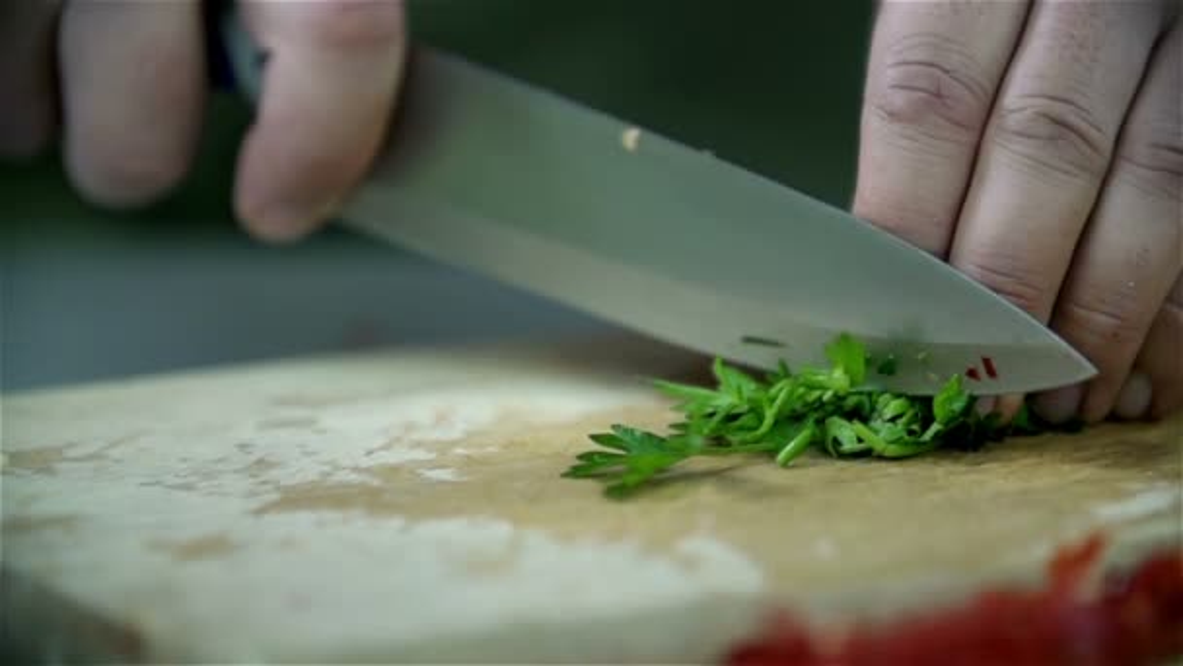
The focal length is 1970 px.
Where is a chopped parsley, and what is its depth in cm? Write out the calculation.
Pixel: (794, 421)
Endpoints: (576, 456), (1047, 425)
Size in pixels = sqrt((1047 - 576)^2 + (456 - 425)^2) = 472 px
Actual size: about 8.0 cm
Depth = focal length * actual size / size in pixels = 1970 * 8.0 / 472 = 33.4 cm
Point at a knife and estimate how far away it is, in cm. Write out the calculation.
Pixel: (670, 236)
Endpoints: (226, 57), (1090, 376)
Size in pixels = sqrt((1090 - 226)^2 + (376 - 57)^2) = 921 px
Actual size: about 18.0 cm
Depth = focal length * actual size / size in pixels = 1970 * 18.0 / 921 = 38.5 cm
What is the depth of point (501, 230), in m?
0.41
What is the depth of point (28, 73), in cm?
43.4
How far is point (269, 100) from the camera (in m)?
0.41
